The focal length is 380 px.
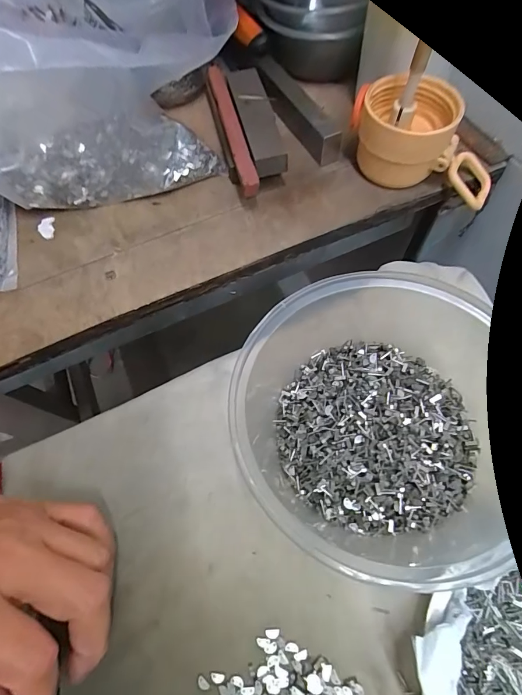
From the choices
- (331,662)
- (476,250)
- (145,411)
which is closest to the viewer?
(331,662)

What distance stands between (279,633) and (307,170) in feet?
0.97

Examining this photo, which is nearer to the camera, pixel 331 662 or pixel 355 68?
pixel 331 662

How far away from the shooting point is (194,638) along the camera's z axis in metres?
0.19

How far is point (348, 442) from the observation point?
0.20 m

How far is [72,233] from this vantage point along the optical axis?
0.928 feet

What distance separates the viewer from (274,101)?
0.29 metres

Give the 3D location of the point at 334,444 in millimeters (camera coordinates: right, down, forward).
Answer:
(39, 52, 205)

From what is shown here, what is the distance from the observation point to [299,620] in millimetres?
192

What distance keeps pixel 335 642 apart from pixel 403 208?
0.27 meters

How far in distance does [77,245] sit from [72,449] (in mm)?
144

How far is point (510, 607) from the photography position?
0.616 feet

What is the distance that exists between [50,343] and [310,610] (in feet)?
0.71

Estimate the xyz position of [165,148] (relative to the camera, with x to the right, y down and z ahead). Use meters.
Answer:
(-0.072, -0.149, 0.287)

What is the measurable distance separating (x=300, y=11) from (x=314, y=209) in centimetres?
14.8

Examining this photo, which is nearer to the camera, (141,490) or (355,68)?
(141,490)

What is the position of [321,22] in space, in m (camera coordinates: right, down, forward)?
(0.046, -0.249, 0.294)

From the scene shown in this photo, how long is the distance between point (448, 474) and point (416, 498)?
0.02 m

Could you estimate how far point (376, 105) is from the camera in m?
0.27

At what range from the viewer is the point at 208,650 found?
0.19 meters

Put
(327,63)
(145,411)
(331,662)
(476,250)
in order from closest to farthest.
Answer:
(331,662) → (145,411) → (327,63) → (476,250)

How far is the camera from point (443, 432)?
20.1cm

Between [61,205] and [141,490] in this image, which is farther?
[61,205]
